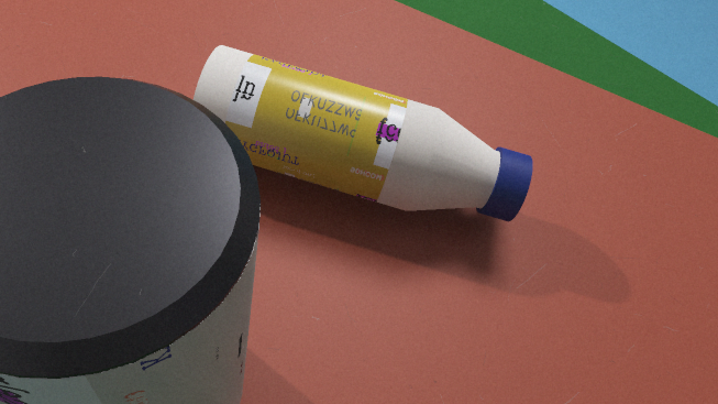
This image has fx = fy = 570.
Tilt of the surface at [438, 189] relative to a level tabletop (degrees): 72°
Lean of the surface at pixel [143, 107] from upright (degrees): 90°
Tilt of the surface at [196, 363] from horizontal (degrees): 90°
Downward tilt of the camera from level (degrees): 54°
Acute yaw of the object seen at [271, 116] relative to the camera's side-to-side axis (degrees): 13°
